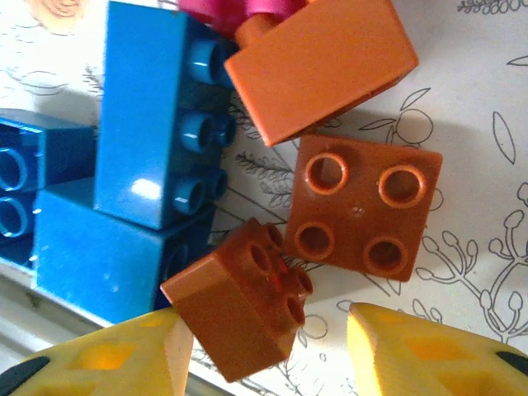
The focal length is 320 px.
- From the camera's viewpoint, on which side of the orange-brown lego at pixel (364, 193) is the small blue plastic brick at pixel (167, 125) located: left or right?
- Left.
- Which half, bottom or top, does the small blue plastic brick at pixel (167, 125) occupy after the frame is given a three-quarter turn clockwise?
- Bottom.
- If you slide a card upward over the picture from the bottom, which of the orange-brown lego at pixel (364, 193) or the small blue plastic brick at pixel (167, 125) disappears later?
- The small blue plastic brick.
